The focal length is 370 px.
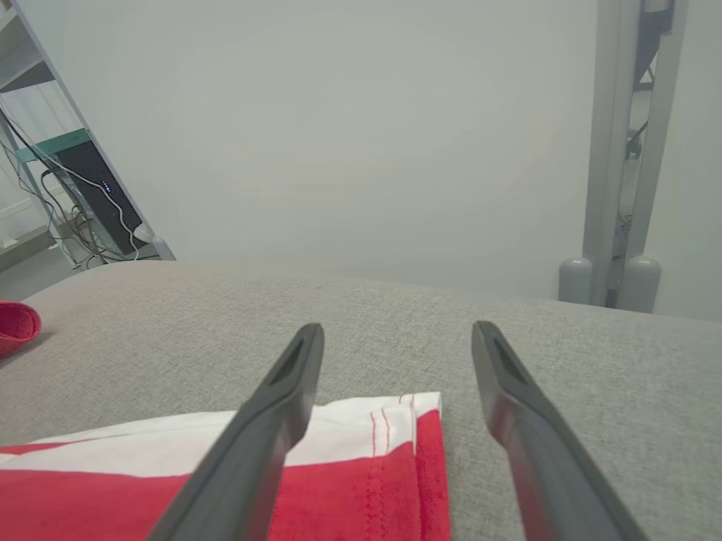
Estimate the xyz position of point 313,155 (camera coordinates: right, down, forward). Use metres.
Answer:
(-0.071, -0.174, 0.589)

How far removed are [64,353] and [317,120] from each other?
411 mm

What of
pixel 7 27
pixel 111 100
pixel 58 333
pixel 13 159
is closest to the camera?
pixel 58 333

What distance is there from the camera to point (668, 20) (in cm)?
30.9

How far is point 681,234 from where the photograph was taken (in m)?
0.384

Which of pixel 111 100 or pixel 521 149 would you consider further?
pixel 111 100

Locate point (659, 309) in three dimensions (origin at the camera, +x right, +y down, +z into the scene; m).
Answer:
(0.382, 0.049, 0.438)

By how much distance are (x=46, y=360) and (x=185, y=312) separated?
0.346 ft

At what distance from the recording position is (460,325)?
21.4cm

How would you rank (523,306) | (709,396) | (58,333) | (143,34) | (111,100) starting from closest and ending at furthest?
(709,396) < (523,306) < (58,333) < (143,34) < (111,100)

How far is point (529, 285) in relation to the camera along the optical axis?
1.674 ft

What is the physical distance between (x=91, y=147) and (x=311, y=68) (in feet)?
5.005

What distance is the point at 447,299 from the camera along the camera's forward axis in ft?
0.809

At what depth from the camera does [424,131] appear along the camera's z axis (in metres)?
0.474

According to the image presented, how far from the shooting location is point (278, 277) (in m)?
0.339

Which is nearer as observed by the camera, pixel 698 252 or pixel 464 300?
pixel 464 300

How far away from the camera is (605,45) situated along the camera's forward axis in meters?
0.338

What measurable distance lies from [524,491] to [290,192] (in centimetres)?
63.8

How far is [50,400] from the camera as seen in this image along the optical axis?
0.792 feet

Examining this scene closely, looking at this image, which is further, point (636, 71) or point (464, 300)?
point (636, 71)

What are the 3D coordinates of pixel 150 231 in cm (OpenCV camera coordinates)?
(-53.4, -9.6, 99.9)

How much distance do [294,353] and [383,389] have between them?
0.320ft

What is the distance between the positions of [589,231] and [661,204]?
0.251 feet
